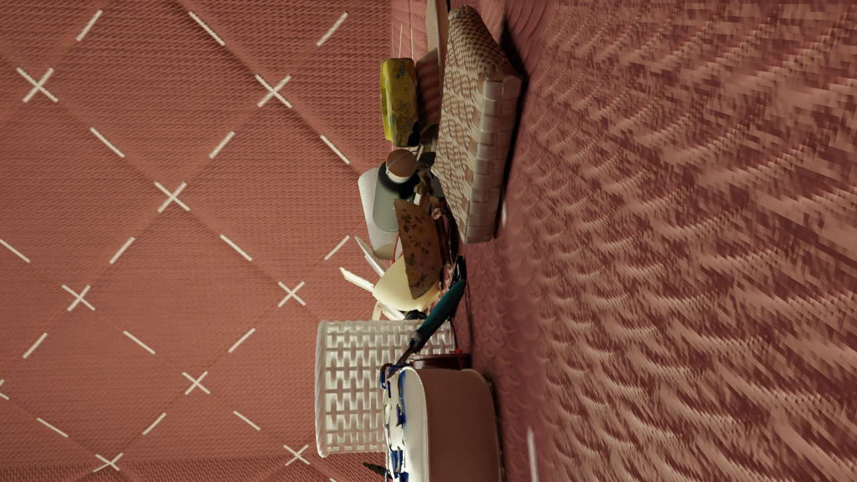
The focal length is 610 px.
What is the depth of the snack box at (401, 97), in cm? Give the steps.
Opposite edges: (397, 57), (401, 147)
Real size parallel to the image plane ~ 12.9 cm
Size in pixels = sqrt((401 - 397)**2 + (147 - 57)**2) = 90 px
Distance from the camera = focal length * real size / size in pixels = 610 * 12.9 / 90 = 87.4 cm
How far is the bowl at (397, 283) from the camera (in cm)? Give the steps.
Opposite edges: (387, 270), (436, 301)
Real size parallel to the image plane ~ 9.3 cm
Size in pixels = sqrt((436 - 387)**2 + (301 - 270)**2) = 58 px
Distance from the camera = focal length * real size / size in pixels = 610 * 9.3 / 58 = 97.8 cm
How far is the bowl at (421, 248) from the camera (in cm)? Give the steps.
Opposite edges: (398, 199), (417, 298)
Real size parallel to the image plane ~ 14.0 cm
Size in pixels = sqrt((417 - 398)**2 + (298 - 199)**2) = 101 px
Distance from the camera = focal length * real size / size in pixels = 610 * 14.0 / 101 = 84.6 cm
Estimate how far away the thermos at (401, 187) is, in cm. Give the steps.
Opposite edges: (407, 149), (379, 229)
Real size parallel to the image plane ~ 12.5 cm
Size in pixels = sqrt((407 - 379)**2 + (229 - 149)**2) = 85 px
Distance from the camera = focal length * real size / size in pixels = 610 * 12.5 / 85 = 89.7 cm
